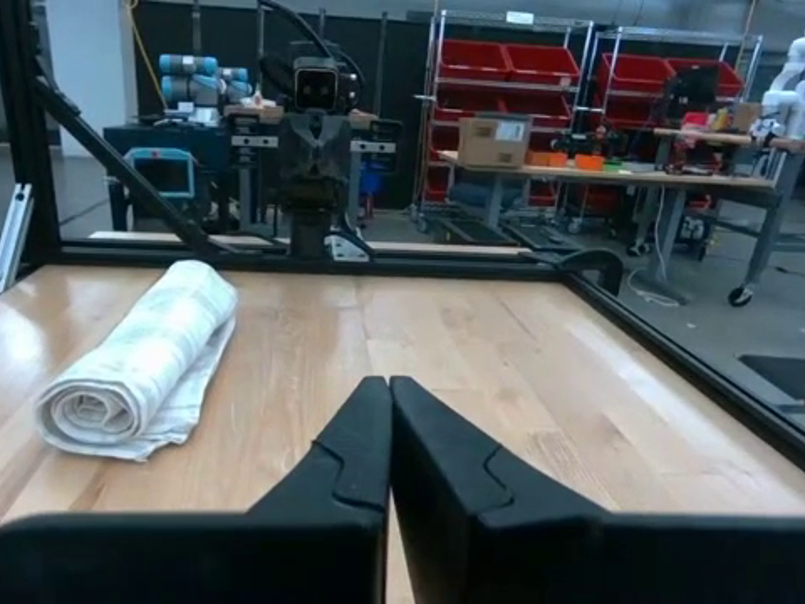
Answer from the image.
Q: The towel seen at (119, 405) — how wide is it in reality? (Unit: cm) Leave out the unit.
A: 10
Q: Which one is less deep in the scene, the white label seen at (510, 128) or the towel seen at (119, 405)?
A: towel
